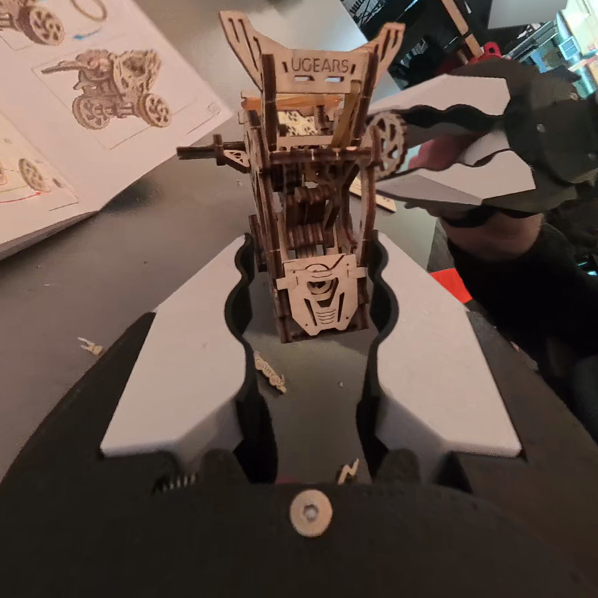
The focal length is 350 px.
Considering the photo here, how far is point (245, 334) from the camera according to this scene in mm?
198

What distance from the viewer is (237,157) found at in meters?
0.146

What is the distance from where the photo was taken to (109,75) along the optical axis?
6.89 inches

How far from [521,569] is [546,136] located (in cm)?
23.0

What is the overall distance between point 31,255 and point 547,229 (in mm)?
357

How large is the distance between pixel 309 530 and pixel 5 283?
0.468 feet

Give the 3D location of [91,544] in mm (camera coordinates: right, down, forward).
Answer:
(-27, 32, 50)

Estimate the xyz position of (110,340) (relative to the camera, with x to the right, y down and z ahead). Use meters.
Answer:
(-0.079, 0.016, 0.152)

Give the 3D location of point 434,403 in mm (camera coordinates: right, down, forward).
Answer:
(27, 20, 69)

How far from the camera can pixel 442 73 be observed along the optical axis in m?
1.718

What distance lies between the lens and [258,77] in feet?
0.329

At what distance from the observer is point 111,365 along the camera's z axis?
0.080 metres

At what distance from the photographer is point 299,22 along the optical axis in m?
0.398

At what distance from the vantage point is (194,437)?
0.218 feet

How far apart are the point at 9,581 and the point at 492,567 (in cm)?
6.3

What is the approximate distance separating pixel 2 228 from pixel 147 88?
0.367 ft

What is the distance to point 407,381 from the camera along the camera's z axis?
0.073 metres

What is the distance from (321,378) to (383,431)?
153 mm
